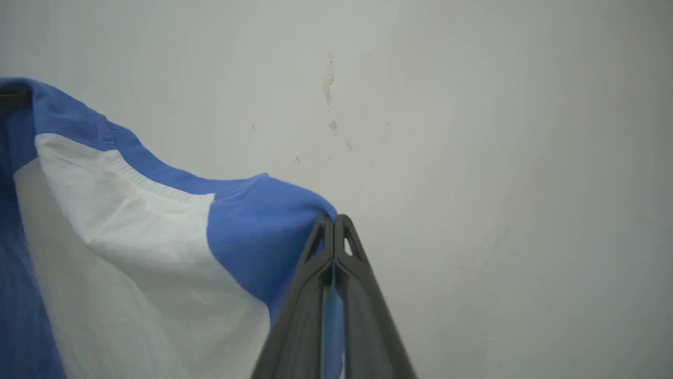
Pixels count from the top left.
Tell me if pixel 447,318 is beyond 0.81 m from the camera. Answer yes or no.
no
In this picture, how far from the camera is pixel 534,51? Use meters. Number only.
0.375
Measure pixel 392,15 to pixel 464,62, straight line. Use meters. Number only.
0.156
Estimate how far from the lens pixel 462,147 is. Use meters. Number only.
0.419
